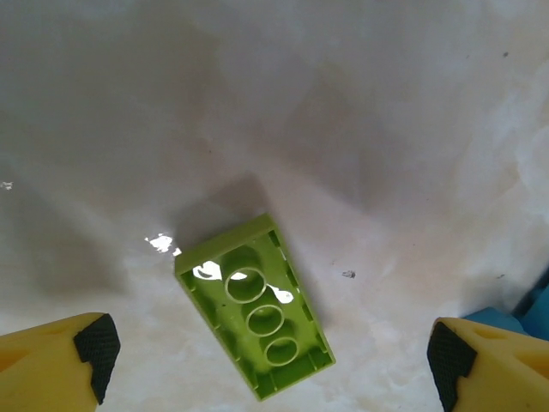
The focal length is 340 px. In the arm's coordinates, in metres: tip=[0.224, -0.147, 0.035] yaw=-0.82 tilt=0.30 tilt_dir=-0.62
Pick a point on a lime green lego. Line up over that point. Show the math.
Lime green lego: at (255, 310)
Going straight down, the gripper lands at: (258, 300)
Error right in the picture ≈ -0.002 m
Error up in the picture ≈ -0.004 m
Picture right, in the arm's axes = (cos(yaw), sin(yaw)) = (cos(-0.82), sin(-0.82)) = (0.682, -0.731)
Picture up, in the arm's axes = (-sin(yaw), cos(yaw)) = (0.731, 0.682)
Move = error right × picture right + error up × picture up = -0.002 × (0.682, -0.731) + (-0.004) × (0.731, 0.682) = (-0.004, -0.001) m
Goal = tip + move = (0.224, -0.147) + (-0.004, -0.001) = (0.220, -0.148) m
Length of the move = √((-0.004)² + (-0.001)²) = 0.004 m
Lined up before moving (within 0.02 m)? 0.004 < 0.02, so yes
